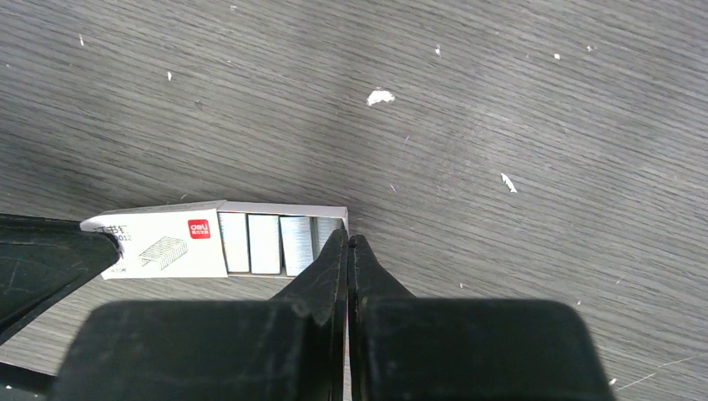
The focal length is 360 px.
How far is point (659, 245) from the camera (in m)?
0.156
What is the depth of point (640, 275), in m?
0.161
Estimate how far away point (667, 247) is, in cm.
15.7
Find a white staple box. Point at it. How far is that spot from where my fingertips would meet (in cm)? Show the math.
Where the fingertips would meet: pixel (348, 242), depth ≈ 14.9 cm
White staple box: pixel (219, 238), depth ≈ 14.6 cm
Ahead = object depth - fingertip depth = 14.6 - 14.9 = -0.3 cm
Right of the fingertips ≈ -5.2 cm
Down from the fingertips ≈ -0.2 cm
Straight-line distance = sqrt(ahead^2 + right^2 + down^2) = sqrt((-0.3)^2 + (-5.2)^2 + (-0.2)^2) = 5.2 cm
